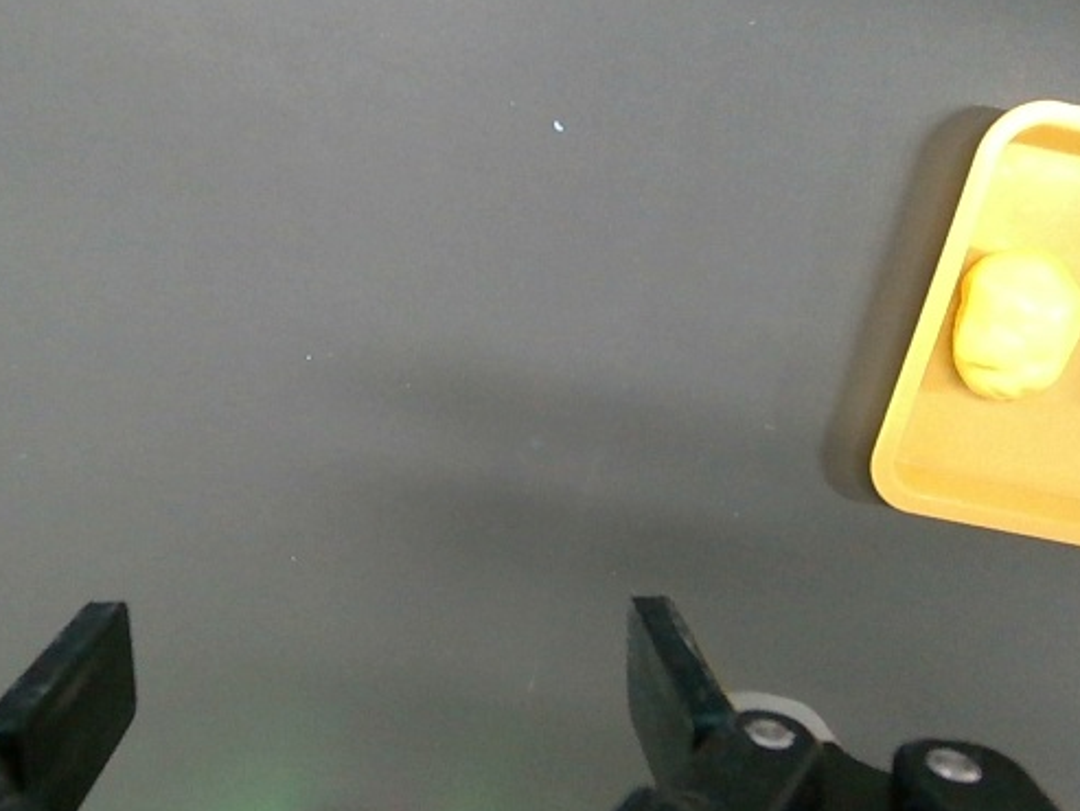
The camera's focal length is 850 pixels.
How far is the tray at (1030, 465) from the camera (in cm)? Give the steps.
True size ~ 26.4 cm
Edges: (1001, 119), (1001, 529)
Size in pixels = 529 - 119 = 410 px
Depth = focal length * true size / size in pixels = 850 * 26.4 / 410 = 54.7 cm
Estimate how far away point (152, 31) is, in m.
0.510
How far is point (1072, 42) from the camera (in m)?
0.506
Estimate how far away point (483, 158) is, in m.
0.526
